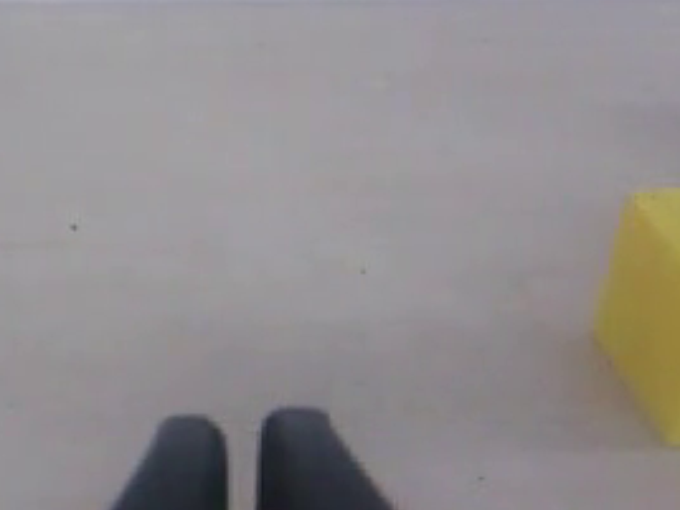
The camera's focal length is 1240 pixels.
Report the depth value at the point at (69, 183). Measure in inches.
19.8
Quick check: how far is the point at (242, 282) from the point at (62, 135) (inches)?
5.2
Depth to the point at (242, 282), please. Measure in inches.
18.0
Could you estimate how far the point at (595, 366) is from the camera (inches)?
17.1
